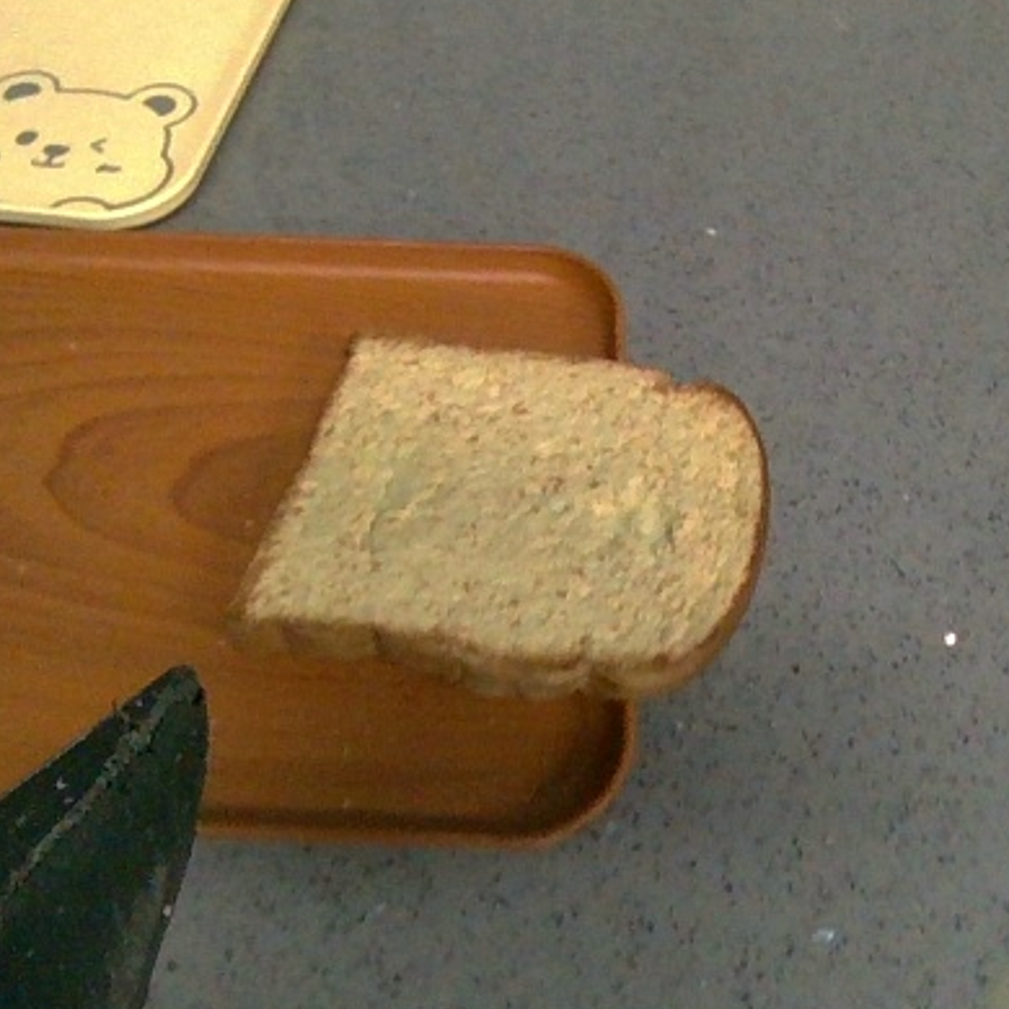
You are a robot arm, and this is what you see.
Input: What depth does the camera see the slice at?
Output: 29.8 centimetres.
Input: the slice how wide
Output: 13.9 centimetres.
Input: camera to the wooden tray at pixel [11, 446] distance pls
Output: 34.2 centimetres.
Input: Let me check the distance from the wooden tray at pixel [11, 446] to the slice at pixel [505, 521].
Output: 17.4 centimetres.
